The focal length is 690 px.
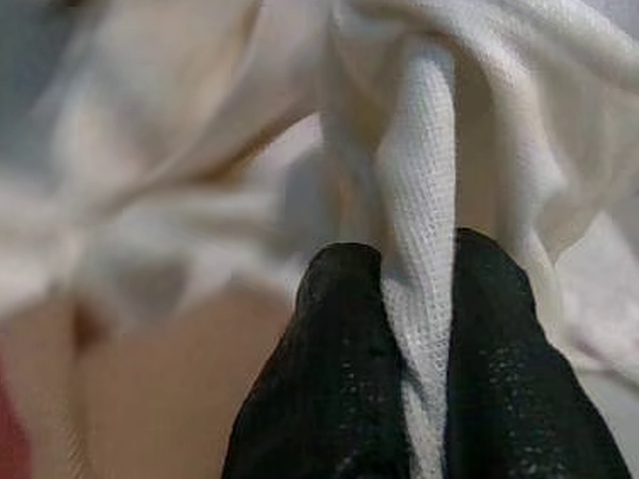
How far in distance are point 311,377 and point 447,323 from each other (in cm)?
1.6

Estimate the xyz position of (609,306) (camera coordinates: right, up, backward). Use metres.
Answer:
(0.199, -0.046, -0.471)

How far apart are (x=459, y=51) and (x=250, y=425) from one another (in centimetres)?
4.9

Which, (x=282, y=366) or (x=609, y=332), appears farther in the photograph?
(x=609, y=332)

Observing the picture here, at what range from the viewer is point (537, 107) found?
3.48 inches

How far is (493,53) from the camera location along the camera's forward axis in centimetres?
8.1

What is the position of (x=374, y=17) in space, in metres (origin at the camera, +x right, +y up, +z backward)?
(0.007, 0.029, -0.089)

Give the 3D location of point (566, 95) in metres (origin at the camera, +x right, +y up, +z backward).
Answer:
(0.034, 0.020, -0.093)

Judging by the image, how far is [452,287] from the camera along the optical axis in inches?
2.92

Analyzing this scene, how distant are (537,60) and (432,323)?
0.038m

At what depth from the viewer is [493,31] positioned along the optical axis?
82 millimetres

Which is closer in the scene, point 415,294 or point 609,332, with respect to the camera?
point 415,294

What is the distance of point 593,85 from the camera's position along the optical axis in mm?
95

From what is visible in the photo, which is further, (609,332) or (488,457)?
(609,332)

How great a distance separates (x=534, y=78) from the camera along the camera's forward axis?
0.087 meters

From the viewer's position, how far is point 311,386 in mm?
64

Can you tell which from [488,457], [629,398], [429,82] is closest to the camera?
[488,457]

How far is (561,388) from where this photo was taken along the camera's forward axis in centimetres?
6.4

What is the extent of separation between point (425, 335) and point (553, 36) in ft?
0.140

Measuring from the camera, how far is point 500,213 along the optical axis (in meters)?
0.096

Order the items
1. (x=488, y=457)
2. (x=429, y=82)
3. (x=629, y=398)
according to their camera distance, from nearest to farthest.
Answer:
(x=488, y=457)
(x=429, y=82)
(x=629, y=398)

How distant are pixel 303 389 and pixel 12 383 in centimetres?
5.7

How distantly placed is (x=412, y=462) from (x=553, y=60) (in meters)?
0.054
